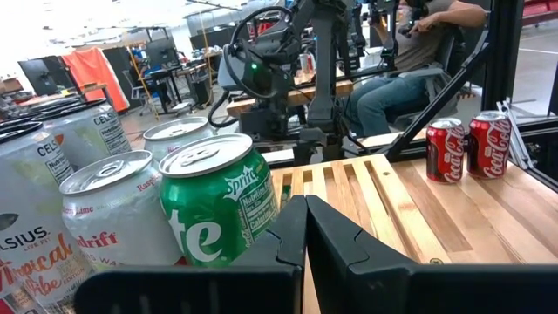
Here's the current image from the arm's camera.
Measured from the camera, the spot at pixel (x=14, y=81) is 3531 mm away.
The distance between the lens and the spot at pixel (x=41, y=256) is 177 mm.
The camera is separated from the spot at pixel (x=139, y=219) by 161 mm.
Given the spot at pixel (x=248, y=125) and the spot at pixel (x=444, y=278), the farther one from the lens is the spot at pixel (x=248, y=125).
Measured in 3D, the distance from the spot at pixel (x=139, y=219) to the spot at pixel (x=248, y=125) is 308 mm.
